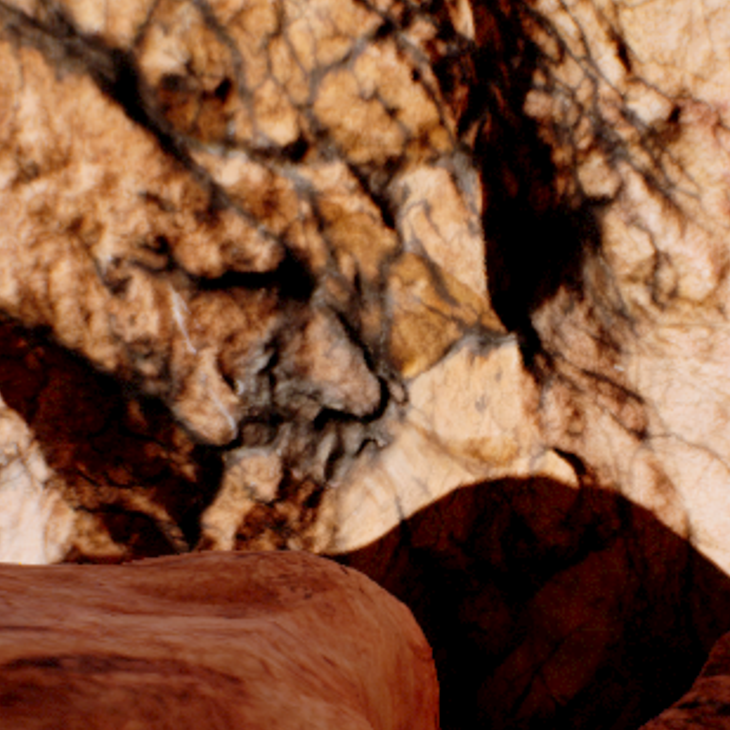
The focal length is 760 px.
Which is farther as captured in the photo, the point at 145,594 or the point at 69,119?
the point at 69,119

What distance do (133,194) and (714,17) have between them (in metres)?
12.0

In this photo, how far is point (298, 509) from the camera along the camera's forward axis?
16.8 metres

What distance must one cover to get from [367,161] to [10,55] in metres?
6.62

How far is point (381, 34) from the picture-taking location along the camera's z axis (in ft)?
46.9

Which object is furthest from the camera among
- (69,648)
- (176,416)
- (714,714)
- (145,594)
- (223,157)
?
(176,416)

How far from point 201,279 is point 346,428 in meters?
4.36

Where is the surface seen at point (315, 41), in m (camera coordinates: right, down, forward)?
(-0.71, -5.48, 14.75)

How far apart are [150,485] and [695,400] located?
11.3m

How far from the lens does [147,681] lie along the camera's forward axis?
8.38 feet

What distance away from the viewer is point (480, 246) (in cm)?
1494

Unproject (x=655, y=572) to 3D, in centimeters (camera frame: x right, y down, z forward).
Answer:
(495, 353, 1193)

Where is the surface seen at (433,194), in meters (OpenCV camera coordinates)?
(1.38, -3.05, 14.86)

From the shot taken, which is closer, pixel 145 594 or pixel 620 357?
pixel 145 594

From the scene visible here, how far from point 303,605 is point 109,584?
5.14 ft

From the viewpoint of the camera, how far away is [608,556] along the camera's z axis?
40.2 feet

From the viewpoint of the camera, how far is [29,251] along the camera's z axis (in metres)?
17.1

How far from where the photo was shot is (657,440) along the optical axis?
541 inches

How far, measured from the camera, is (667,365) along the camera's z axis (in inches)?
582

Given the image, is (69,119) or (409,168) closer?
(409,168)

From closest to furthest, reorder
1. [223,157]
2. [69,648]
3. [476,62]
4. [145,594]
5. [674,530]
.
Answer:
[69,648], [145,594], [674,530], [476,62], [223,157]

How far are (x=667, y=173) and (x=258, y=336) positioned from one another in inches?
357

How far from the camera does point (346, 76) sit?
1476 centimetres
